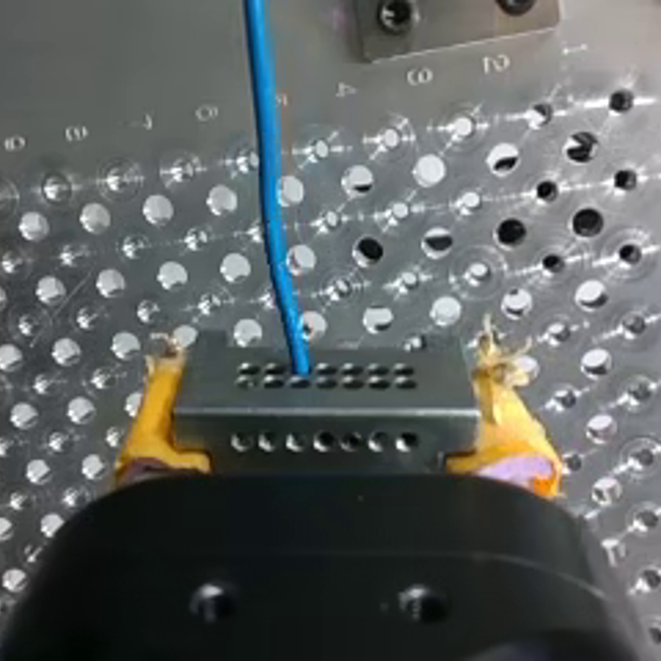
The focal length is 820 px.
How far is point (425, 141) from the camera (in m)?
0.226
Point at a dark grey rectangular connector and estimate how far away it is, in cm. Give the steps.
Pixel: (378, 414)
Opposite edges: (177, 403), (475, 403)
Size in pixels = 475 - 177 = 298 px
Real size ≈ 4.3 cm
Distance from the camera = focal length · real size / size in pixels = 820 · 4.3 / 298 = 11.8 cm
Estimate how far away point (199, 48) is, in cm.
23.0
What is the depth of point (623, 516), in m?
0.246
